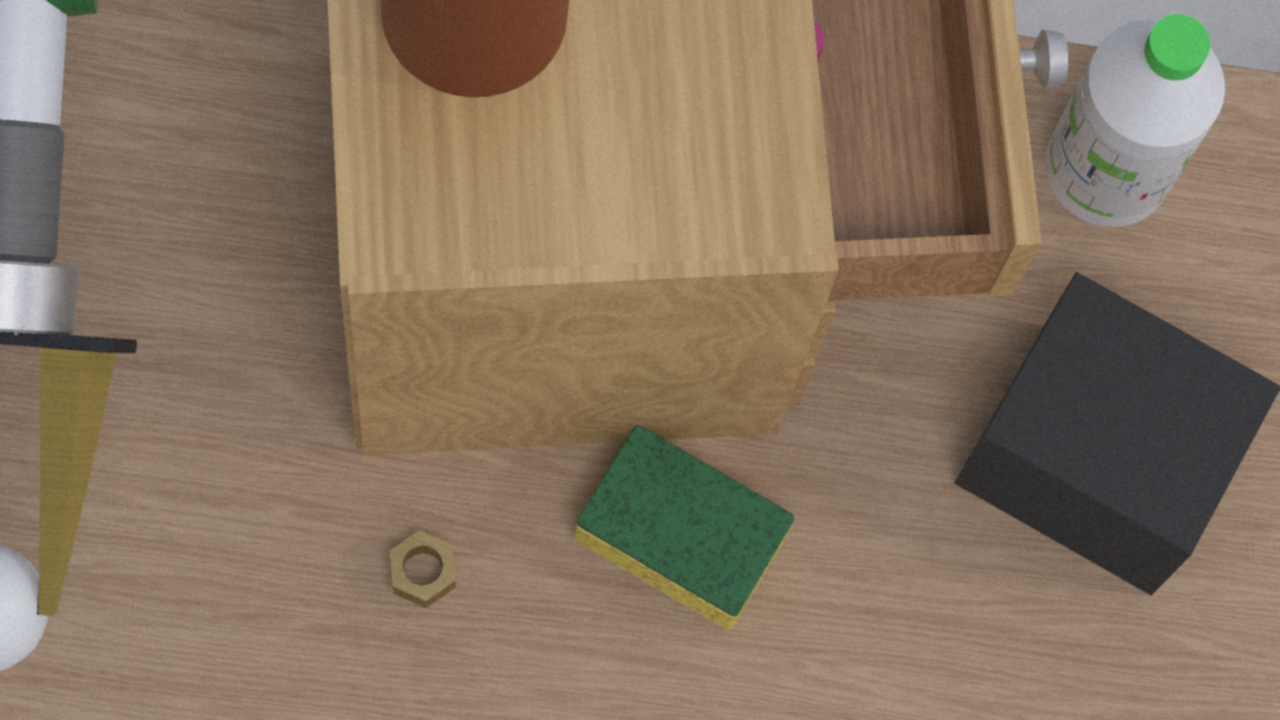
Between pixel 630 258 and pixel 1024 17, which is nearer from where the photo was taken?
pixel 630 258

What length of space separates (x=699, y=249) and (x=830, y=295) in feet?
0.336

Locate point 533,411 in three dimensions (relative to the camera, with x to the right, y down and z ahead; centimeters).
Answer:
(-5.3, 2.6, 154.6)

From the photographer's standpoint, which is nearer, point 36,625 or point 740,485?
point 36,625

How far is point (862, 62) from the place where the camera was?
1487 mm

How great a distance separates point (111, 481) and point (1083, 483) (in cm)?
49.4

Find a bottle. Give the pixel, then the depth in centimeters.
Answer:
[1135,120], 154.4 centimeters

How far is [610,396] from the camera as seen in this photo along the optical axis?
60.25 inches

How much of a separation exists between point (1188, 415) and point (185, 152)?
21.37 inches

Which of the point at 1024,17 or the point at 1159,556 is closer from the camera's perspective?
the point at 1159,556

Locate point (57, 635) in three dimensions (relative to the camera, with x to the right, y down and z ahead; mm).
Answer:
(-294, 139, 1564)

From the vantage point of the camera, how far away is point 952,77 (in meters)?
1.477

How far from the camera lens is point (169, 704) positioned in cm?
155.7

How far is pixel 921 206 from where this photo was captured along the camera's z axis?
4.814ft

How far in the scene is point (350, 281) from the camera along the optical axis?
1.352 meters

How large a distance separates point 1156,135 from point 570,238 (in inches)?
13.64

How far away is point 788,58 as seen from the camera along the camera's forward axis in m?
1.397

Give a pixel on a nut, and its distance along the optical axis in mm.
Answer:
(422, 547), 1575 mm

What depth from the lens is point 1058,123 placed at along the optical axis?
64.99 inches
